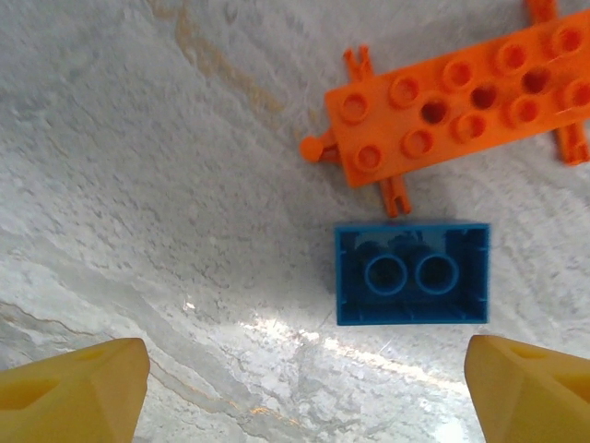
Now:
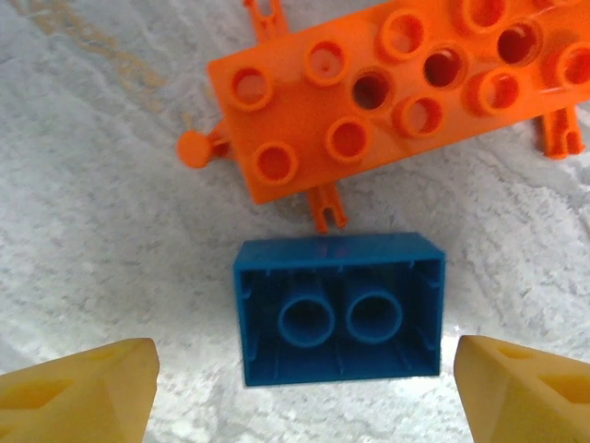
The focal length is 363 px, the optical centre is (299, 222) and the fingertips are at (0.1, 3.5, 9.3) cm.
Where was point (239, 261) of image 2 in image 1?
[338, 226]
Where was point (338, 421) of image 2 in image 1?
[399, 382]
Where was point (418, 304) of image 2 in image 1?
[470, 269]
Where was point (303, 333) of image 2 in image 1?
[382, 286]
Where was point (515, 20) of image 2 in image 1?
[533, 66]
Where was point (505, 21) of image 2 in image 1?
[526, 66]
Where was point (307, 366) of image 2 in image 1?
[384, 315]
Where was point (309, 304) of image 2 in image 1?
[388, 262]
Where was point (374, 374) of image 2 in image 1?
[436, 320]
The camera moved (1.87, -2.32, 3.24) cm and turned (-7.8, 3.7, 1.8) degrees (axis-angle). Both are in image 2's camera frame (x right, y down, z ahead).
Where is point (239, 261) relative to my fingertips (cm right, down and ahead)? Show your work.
In image 1: (338, 226)
Lens distortion: small
Corrected for the turn = (338, 226) rotated by (7.8, -3.7, -1.8) degrees = (314, 176)
Parallax in y = 176 - 261 = -85 px
Pixels from centre = 176 - 222 = -46 px
Depth = (focal length * move down - pixels from centre * move ahead) / parallax = (363 * (-2.32) - (-46) * 3.24) / (-85) = (-842.16 - (-149.04)) / (-85) = -693.12 / (-85) = 8.2 cm
Right of the camera = (x - centre x) * depth / focal length = (239 - 299) * 8.2 / 363 = -1.4 cm
Down from the camera = (y - centre y) * depth / focal length = (261 - 222) * 8.2 / 363 = 0.9 cm
Offset = (right, down, depth) - fingertips = (-1.4, 0.9, 8.2) - (0.1, 3.5, 9.3) = (-1.5, -2.6, -1.1) cm
Between the fingers? no
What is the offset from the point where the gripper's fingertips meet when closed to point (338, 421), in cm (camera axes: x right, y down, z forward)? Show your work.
In image 1: (399, 382)
Lens distortion: small
Corrected for the turn = (399, 382) rotated by (7.8, -3.7, -1.8) degrees = (374, 321)
Parallax in y = 321 - 421 = -100 px
Pixels from centre = 321 - 222 = 99 px
Depth = (focal length * move down - pixels from centre * move ahead) / parallax = (363 * (-2.32) - 99 * 3.24) / (-100) = (-842.16 - 320.76) / (-100) = -1162.92 / (-100) = 11.6 cm
Right of the camera = (x - centre x) * depth / focal length = (338 - 299) * 11.6 / 363 = 1.2 cm
Down from the camera = (y - centre y) * depth / focal length = (421 - 222) * 11.6 / 363 = 6.4 cm
Offset = (right, down, depth) - fingertips = (1.2, 6.4, 11.6) - (0.1, 3.5, 9.3) = (1.1, 2.9, 2.3) cm
Between the fingers? no
